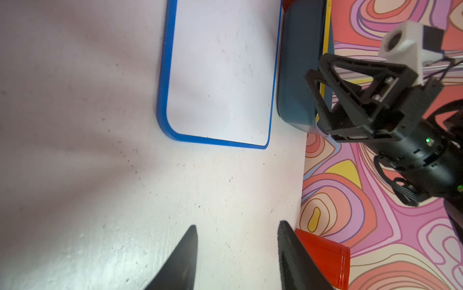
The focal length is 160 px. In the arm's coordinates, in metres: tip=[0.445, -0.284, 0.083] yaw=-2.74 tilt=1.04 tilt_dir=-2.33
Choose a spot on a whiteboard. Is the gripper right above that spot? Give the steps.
Whiteboard: at (219, 67)
Where the gripper would land: (164, 204)
Error right in the image ≈ 0.069 m
Error up in the image ≈ 0.116 m
Image right, in the arm's axes = (cos(yaw), sin(yaw)) = (cos(-2.74), sin(-2.74)) = (-0.920, -0.391)
Image up, in the arm's axes = (-sin(yaw), cos(yaw)) = (0.391, -0.920)
Move = error right · image right + error up · image up = 0.069 · (-0.920, -0.391) + 0.116 · (0.391, -0.920) = (-0.018, -0.134) m
Target = tip + move = (0.445, -0.284) + (-0.018, -0.134) = (0.427, -0.418) m
Distance to move = √((-0.018)² + (-0.134)²) = 0.135 m
Lined up (within 0.02 m)? 0.135 ≥ 0.02, so no
